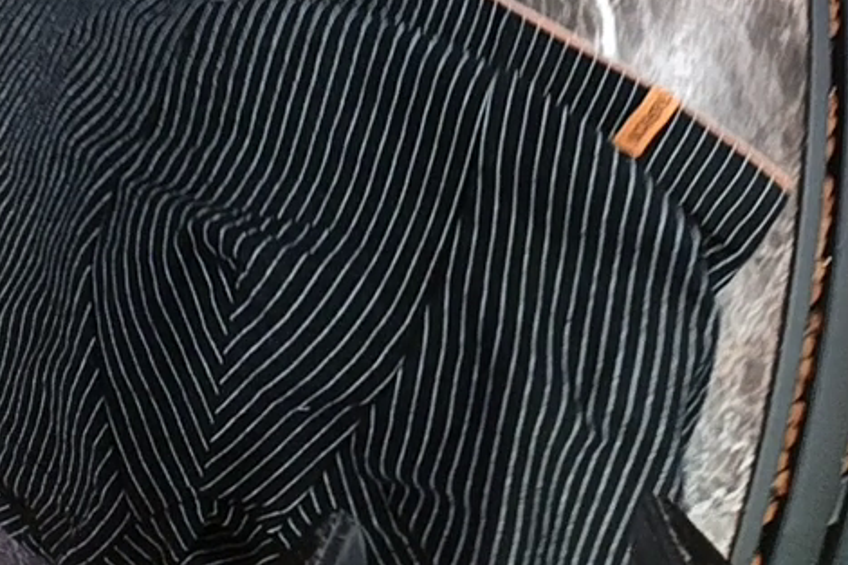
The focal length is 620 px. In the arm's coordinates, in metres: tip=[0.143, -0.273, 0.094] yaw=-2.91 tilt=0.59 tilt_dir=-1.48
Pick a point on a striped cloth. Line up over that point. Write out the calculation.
Striped cloth: at (293, 240)
Spot straight below the gripper: (474, 450)
Offset right in the image ≈ -0.051 m
Offset up in the image ≈ 0.057 m
Image right, in the arm's axes = (cos(yaw), sin(yaw)) = (cos(-2.91), sin(-2.91)) = (-0.973, -0.230)
Image up, in the arm's axes = (-sin(yaw), cos(yaw)) = (0.230, -0.973)
Move = offset right * image right + offset up * image up = -0.051 * (-0.973, -0.230) + 0.057 * (0.230, -0.973) = (0.063, -0.044) m
New position = tip + move = (0.143, -0.273) + (0.063, -0.044) = (0.206, -0.317) m
Distance to move = sqrt(0.063^2 + (-0.044)^2) = 0.077 m
Lined up before the move (within 0.02 m)? 0.077 >= 0.02, so no
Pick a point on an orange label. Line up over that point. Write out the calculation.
Orange label: at (657, 109)
Spot straight below the gripper: (474, 450)
Offset right in the image ≈ 0.057 m
Offset up in the image ≈ 0.097 m
Image right, in the arm's axes = (cos(yaw), sin(yaw)) = (cos(-2.91), sin(-2.91)) = (-0.973, -0.230)
Image up, in the arm's axes = (-sin(yaw), cos(yaw)) = (0.230, -0.973)
Move = offset right * image right + offset up * image up = 0.057 * (-0.973, -0.230) + 0.097 * (0.230, -0.973) = (-0.033, -0.107) m
New position = tip + move = (0.143, -0.273) + (-0.033, -0.107) = (0.110, -0.380) m
Distance to move = sqrt((-0.033)^2 + (-0.107)^2) = 0.112 m
Lined up before the move (within 0.02 m)? 0.112 >= 0.02, so no
